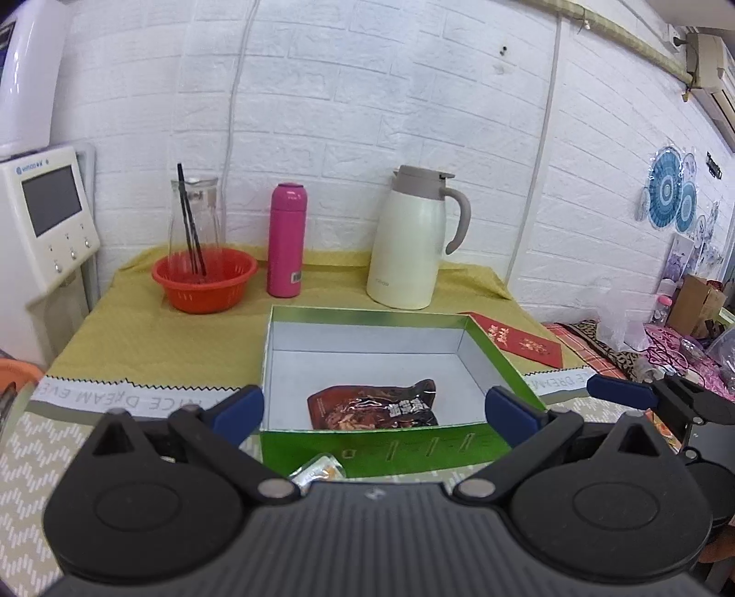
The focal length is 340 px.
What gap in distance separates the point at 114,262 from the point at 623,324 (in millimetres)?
1249

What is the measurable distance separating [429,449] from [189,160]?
1.972ft

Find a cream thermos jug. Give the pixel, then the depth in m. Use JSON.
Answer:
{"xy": [411, 244], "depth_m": 0.587}

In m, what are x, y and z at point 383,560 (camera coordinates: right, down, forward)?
(0.001, 0.039, 0.042)

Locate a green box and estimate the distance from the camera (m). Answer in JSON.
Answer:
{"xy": [386, 448], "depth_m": 0.271}

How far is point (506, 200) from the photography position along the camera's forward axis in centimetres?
72.5

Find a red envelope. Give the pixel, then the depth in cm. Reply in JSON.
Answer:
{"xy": [524, 342], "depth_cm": 58.0}

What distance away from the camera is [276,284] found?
0.583 metres

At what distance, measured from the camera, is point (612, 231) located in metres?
0.856

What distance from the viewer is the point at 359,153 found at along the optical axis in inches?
23.60

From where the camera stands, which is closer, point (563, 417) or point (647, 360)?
point (563, 417)

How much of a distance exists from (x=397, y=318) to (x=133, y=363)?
0.358 meters

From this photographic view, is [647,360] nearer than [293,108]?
No

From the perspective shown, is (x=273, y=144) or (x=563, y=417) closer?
(x=563, y=417)

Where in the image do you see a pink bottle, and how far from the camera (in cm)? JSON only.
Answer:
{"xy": [287, 241], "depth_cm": 55.4}

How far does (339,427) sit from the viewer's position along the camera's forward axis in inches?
13.05

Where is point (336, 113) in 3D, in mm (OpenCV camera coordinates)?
(-78, -351, 553)

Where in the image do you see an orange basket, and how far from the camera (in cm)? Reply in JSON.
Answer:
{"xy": [205, 289], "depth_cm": 44.6}

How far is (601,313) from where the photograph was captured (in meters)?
0.854

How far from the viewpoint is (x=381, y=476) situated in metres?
0.292

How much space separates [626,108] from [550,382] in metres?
0.860

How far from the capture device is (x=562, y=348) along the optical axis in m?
0.583
